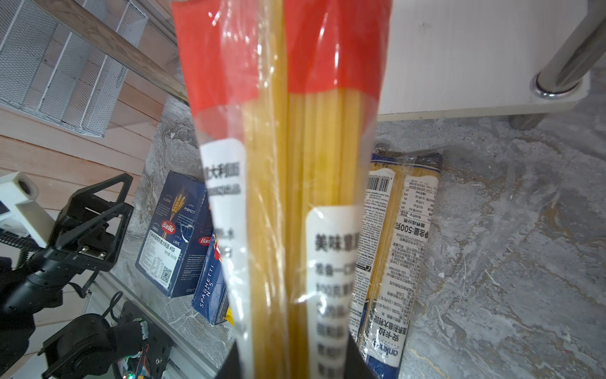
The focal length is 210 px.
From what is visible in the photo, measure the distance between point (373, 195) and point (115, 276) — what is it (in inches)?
27.39

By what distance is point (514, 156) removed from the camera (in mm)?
244

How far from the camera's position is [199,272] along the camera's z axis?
0.393 metres

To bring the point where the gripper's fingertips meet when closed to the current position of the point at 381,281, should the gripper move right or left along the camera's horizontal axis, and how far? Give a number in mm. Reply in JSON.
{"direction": "right", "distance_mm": 114}

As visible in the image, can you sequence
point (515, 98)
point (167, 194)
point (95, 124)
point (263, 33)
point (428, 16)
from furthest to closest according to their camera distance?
point (95, 124)
point (167, 194)
point (428, 16)
point (515, 98)
point (263, 33)

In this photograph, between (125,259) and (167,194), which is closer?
(167,194)

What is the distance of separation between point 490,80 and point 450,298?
22.5 cm

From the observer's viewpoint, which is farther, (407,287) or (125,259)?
(125,259)

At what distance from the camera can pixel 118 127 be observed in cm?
64.5

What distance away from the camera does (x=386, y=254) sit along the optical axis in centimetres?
26.1

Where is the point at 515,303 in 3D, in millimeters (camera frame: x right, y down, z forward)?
(235, 113, 218)

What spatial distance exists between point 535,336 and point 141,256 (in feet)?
1.885

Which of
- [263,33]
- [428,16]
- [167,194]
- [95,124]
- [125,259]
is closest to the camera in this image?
[263,33]

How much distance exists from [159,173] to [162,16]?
47.0cm

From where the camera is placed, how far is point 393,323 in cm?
24.4

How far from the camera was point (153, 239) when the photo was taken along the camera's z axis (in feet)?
1.371

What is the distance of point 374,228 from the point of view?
0.276 metres

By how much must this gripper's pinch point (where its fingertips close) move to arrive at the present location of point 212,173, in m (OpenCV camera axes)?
(-0.018, -0.053, -0.042)

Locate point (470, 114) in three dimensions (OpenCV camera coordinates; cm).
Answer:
(19.8, -7.2, 22.8)

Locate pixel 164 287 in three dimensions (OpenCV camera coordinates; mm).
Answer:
(-212, 164, 366)

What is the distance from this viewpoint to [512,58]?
21.2 cm

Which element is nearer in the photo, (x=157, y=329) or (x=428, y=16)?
(x=428, y=16)

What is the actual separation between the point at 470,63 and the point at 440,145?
9.1cm

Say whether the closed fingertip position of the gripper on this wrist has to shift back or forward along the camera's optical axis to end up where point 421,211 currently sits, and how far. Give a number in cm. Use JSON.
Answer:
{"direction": "forward", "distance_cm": 16.3}

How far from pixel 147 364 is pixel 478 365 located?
54.8 centimetres

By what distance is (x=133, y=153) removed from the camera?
685 mm

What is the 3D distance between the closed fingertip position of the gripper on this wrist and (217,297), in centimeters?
31.0
